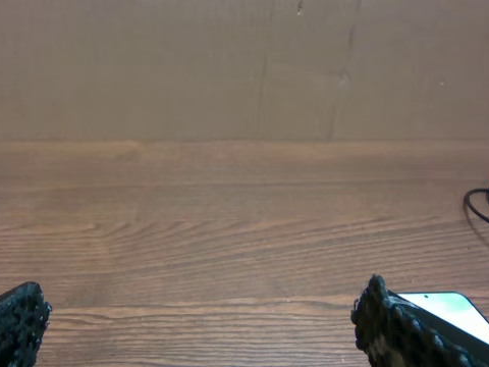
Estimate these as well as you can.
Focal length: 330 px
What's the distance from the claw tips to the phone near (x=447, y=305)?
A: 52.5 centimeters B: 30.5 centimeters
B
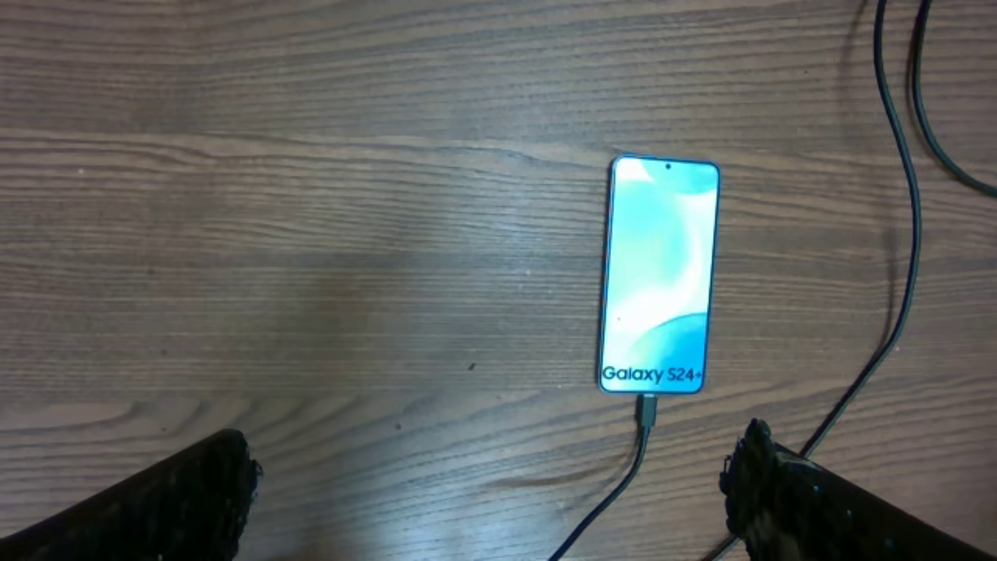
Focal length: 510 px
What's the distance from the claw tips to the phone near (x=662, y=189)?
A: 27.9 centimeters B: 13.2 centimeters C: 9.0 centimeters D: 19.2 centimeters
A
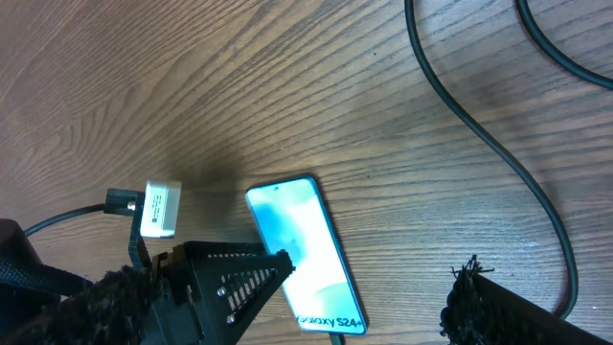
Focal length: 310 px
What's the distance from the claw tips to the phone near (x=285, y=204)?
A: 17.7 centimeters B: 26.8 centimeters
A
